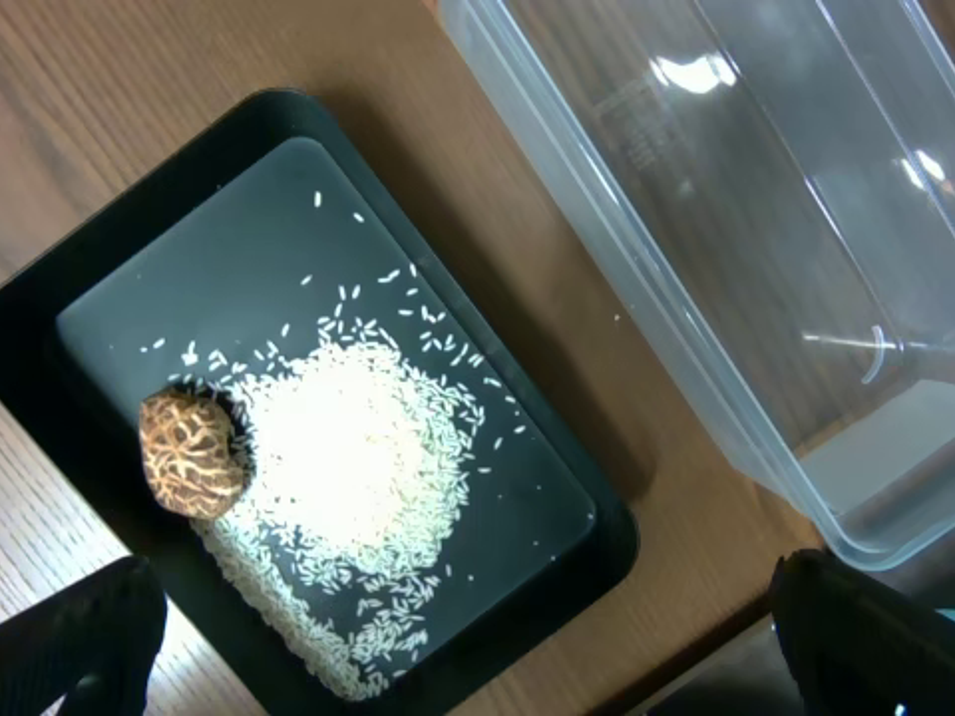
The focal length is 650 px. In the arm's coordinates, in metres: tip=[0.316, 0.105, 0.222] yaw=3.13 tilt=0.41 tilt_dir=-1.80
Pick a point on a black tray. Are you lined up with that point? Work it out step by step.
Black tray: at (180, 271)
Where the gripper would land: (424, 401)
Gap right in the image ≈ -0.119 m
Gap up in the image ≈ 0.063 m
Image right, in the arm's axes = (cos(yaw), sin(yaw)) = (cos(3.13), sin(3.13)) = (-1.000, 0.012)
Image up, in the arm's axes = (-sin(yaw), cos(yaw)) = (-0.012, -1.000)
Move = gap right · image right + gap up · image up = -0.119 · (-1.000, 0.012) + 0.063 · (-0.012, -1.000) = (0.118, -0.064) m
New position = tip + move = (0.316, 0.105) + (0.118, -0.064) = (0.434, 0.041) m
Length of the move = √(0.118² + (-0.064)²) = 0.134 m
Lined up (within 0.02 m)? 0.134 ≥ 0.02, so no
